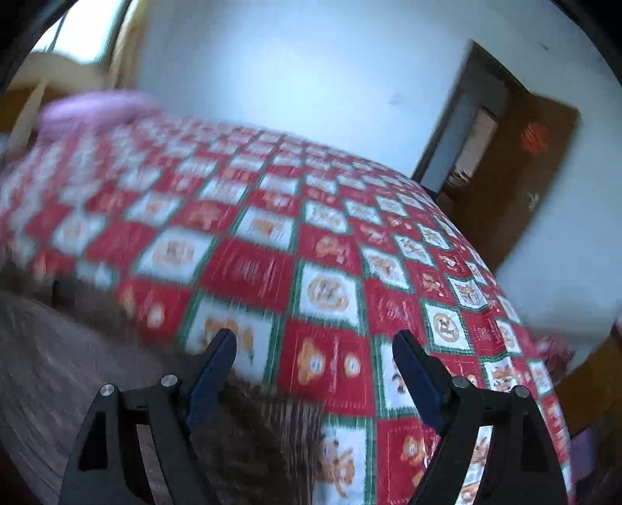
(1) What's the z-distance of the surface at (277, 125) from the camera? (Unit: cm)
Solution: 163.6 centimeters.
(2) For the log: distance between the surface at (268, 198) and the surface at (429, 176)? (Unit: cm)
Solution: 388.9 centimeters.
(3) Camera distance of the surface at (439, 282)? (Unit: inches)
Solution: 15.0 inches.
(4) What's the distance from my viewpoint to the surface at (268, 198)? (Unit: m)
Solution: 0.413 meters.
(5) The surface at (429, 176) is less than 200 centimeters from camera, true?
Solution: No.
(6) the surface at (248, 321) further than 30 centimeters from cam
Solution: No.
